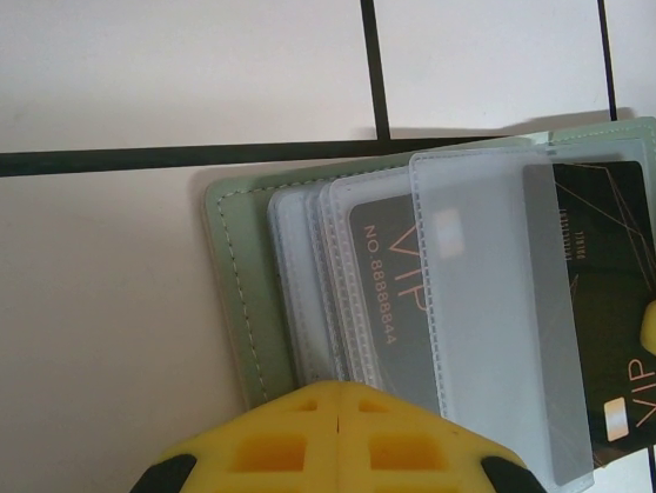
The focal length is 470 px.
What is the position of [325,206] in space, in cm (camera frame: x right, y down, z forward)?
(-0.1, -0.8, 9.4)

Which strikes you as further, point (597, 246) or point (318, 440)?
point (597, 246)

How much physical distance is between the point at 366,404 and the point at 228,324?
3.1 cm

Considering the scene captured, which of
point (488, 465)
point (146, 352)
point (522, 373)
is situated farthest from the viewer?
point (522, 373)

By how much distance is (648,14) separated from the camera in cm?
17.1

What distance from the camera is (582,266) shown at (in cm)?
13.0

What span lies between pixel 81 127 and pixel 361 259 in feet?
0.191

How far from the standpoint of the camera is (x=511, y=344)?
116mm

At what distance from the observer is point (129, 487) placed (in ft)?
0.280

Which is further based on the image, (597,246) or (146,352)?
(597,246)

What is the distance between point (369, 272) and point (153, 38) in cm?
6.3

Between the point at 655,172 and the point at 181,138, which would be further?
the point at 655,172

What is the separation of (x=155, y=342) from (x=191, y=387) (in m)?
0.011

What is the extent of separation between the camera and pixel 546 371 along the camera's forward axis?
0.122m

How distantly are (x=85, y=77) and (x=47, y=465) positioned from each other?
6.8 cm

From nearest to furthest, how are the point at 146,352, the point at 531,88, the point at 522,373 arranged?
the point at 146,352, the point at 522,373, the point at 531,88

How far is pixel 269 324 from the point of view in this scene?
0.308 ft

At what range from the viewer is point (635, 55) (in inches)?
6.57

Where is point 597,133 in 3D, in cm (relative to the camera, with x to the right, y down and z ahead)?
(8.5, -3.5, 14.4)

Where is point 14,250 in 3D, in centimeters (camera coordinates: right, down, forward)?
(-5.2, 0.1, 7.8)

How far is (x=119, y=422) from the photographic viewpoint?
0.277 feet

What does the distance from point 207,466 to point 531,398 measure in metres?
0.089

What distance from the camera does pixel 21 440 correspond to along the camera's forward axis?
0.078 m
